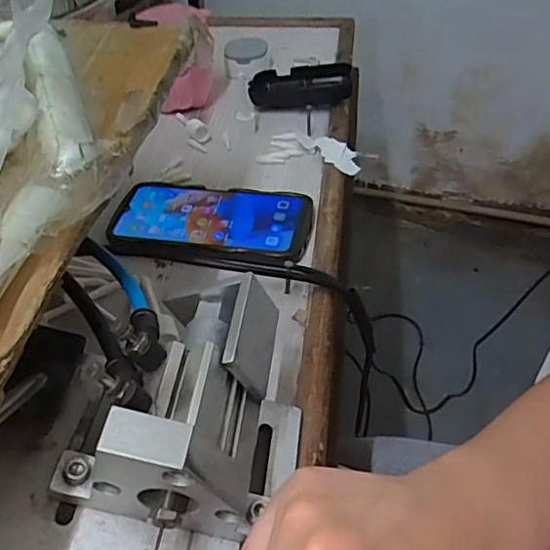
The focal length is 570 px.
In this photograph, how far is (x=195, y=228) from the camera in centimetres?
47.7

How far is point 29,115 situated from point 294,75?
385mm

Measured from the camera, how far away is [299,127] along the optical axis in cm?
59.2

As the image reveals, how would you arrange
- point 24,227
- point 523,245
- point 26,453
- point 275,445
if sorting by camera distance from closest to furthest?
point 24,227 < point 26,453 < point 275,445 < point 523,245

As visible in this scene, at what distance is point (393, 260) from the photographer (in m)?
1.473

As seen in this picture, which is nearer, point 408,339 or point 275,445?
point 275,445

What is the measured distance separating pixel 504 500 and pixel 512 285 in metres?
1.325

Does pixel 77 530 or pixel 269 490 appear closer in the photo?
pixel 77 530

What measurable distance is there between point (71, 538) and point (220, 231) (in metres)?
0.265

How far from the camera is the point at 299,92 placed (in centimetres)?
64.1

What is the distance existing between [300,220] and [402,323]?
950 millimetres

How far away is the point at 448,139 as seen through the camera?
1.384 m

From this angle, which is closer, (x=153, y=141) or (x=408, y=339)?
(x=153, y=141)

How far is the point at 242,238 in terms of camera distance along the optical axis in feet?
1.515

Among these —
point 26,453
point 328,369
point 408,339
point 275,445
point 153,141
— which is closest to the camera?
point 26,453

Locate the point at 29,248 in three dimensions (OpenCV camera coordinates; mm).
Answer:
(-107, -12, 248)

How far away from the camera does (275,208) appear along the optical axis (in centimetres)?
49.1

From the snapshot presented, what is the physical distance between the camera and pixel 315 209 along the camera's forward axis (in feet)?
1.628

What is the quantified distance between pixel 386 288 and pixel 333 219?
3.194ft

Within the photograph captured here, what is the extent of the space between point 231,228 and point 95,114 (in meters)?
0.166

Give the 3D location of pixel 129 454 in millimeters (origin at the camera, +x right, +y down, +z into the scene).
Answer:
(-59, 72, 228)

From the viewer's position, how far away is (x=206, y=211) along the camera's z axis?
491 millimetres

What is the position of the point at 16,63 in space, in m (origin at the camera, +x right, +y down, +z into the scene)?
(-0.121, -0.099, 0.266)
